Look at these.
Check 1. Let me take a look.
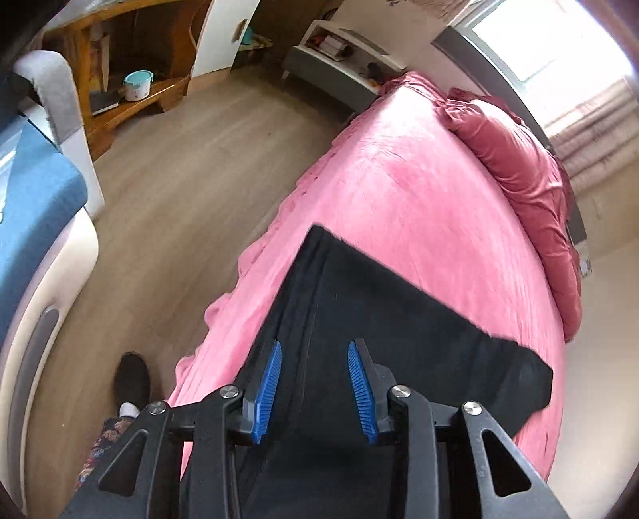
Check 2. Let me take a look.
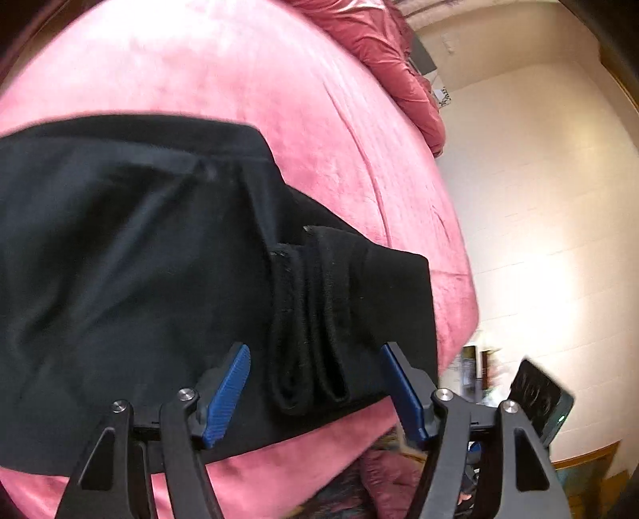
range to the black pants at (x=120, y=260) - 12 cm
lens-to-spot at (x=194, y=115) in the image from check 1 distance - 73 cm
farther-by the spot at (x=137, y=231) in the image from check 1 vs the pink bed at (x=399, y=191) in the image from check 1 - 23 cm
